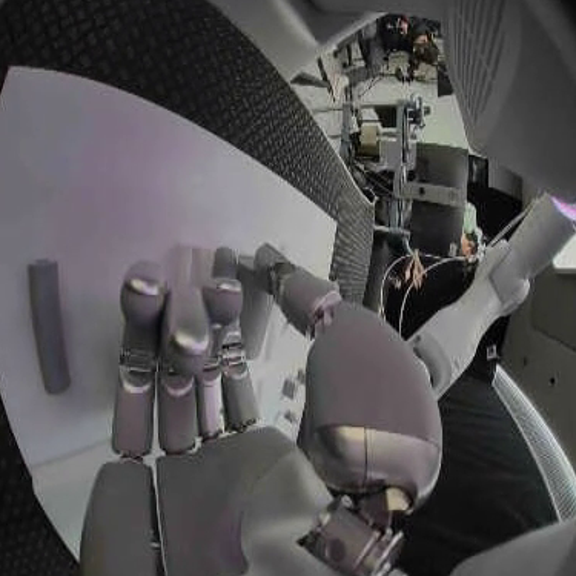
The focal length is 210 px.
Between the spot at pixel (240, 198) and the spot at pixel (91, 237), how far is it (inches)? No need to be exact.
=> 4 inches.
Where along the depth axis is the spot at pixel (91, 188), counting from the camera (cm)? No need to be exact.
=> 7 centimeters.
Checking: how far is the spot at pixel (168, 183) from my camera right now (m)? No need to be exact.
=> 0.11 meters.
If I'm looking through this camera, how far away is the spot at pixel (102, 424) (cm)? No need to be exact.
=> 8 centimeters.
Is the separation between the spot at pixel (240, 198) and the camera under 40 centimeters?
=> Yes.
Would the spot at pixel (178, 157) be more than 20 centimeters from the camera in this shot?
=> No.
